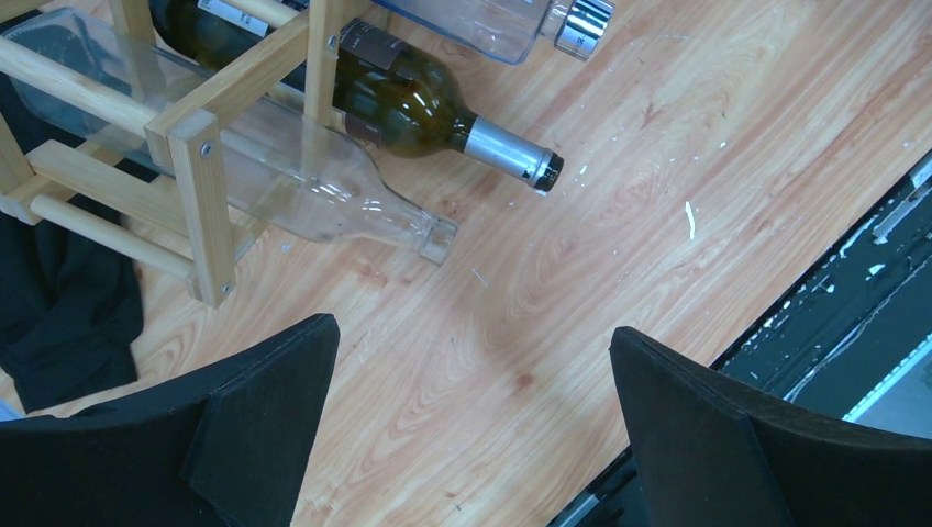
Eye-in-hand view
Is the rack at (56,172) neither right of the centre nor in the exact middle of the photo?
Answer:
yes
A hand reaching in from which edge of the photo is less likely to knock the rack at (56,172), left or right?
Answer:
right
